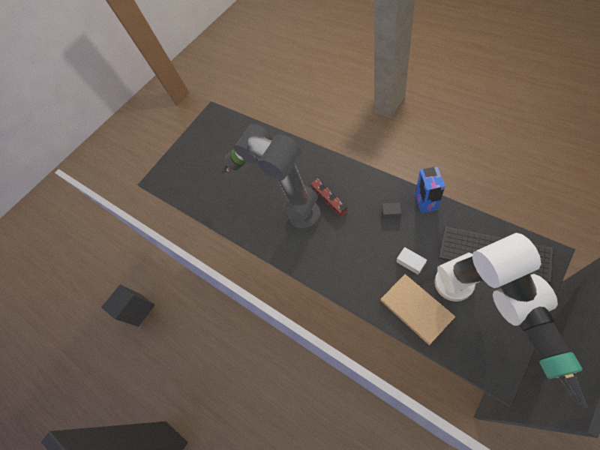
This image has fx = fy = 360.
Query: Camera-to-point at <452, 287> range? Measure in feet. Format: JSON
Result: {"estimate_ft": 3.7}
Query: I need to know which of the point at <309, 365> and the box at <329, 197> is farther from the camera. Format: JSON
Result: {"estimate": "point at <309, 365>"}
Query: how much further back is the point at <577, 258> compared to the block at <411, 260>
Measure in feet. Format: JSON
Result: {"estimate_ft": 2.2}
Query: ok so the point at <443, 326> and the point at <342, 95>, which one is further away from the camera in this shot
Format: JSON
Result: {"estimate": "point at <342, 95>"}
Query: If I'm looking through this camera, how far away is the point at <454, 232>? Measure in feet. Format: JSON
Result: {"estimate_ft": 4.4}
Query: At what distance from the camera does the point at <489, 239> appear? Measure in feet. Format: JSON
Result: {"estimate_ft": 4.3}
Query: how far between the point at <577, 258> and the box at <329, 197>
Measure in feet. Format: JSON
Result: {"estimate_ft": 4.9}
